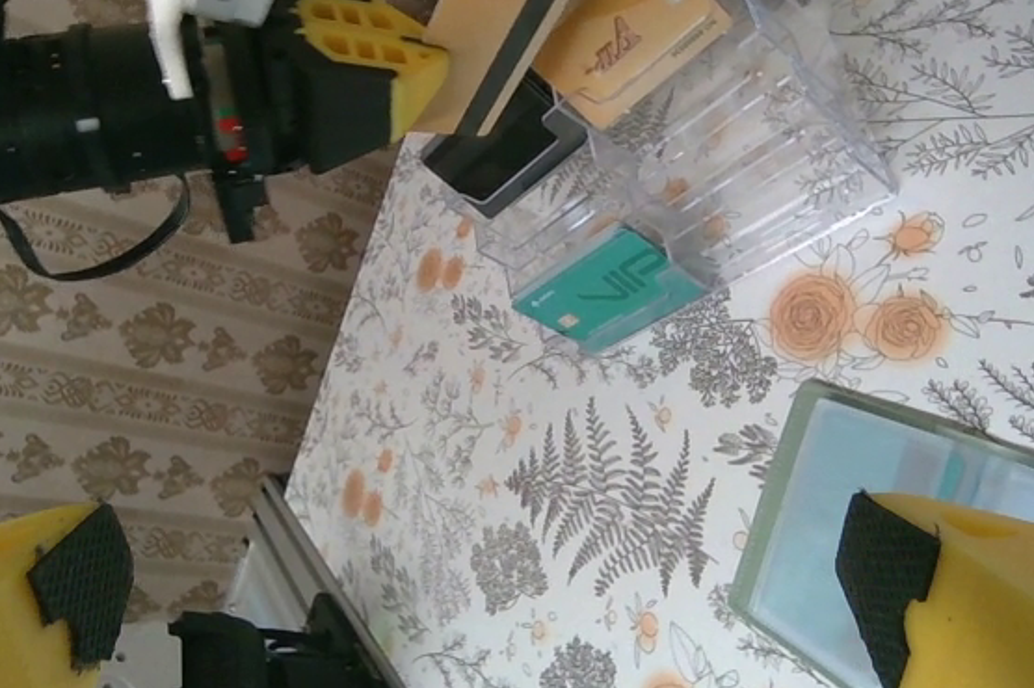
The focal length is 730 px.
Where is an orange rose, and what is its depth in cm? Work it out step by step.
Position in the image: (813, 307)
Edges: (812, 274), (812, 361)
Span in pixels = 361 - 274 = 87 px
True span: about 4.0 cm
Depth = focal length * true span / span in pixels = 730 * 4.0 / 87 = 33.6 cm
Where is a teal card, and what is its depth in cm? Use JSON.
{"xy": [623, 283], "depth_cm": 38.3}
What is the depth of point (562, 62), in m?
0.357
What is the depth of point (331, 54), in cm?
26.0
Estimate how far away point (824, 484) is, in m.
0.285
